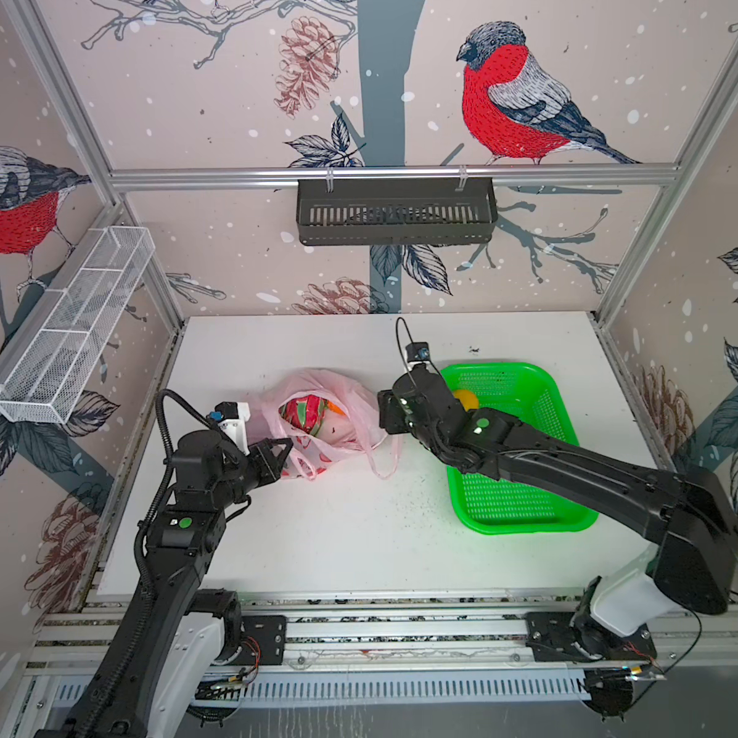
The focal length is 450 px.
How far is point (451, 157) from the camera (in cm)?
97.5
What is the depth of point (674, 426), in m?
0.991
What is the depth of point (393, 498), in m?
0.913
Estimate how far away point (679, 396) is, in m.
0.976
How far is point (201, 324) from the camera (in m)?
1.267
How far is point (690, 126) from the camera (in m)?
0.903
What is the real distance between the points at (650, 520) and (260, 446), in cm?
51.2
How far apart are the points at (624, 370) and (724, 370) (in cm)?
35.5
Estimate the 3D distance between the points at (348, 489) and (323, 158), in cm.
70.8
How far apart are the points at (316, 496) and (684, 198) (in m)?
1.021
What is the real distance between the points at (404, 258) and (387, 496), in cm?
60.2
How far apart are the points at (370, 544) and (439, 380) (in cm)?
44.3
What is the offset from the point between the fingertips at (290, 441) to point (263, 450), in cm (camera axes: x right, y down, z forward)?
-2.5, -0.6, -10.3
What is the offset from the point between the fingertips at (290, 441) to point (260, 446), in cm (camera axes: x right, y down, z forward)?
-2.9, -1.3, -10.4
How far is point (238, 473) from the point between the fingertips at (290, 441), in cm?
13.7
